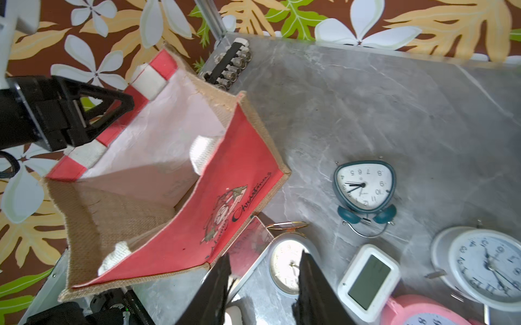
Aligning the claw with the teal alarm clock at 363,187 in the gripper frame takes 0.16m right and 0.07m down.
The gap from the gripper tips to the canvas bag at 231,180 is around 0.16m.
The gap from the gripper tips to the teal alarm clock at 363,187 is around 0.25m.
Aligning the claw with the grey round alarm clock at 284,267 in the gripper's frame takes 0.04m right and 0.18m down.
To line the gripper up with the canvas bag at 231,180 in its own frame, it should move 0.04m left and 0.05m down.
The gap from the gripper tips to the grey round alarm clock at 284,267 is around 0.22m.
